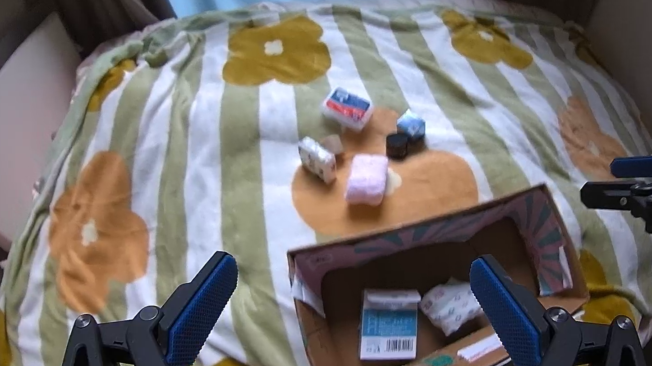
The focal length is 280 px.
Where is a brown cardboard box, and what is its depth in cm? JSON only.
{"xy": [521, 229], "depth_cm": 36.0}
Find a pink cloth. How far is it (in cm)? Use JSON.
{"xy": [368, 172], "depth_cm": 39.2}
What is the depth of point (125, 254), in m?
0.345
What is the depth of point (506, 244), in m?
0.359
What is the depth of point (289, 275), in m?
0.268
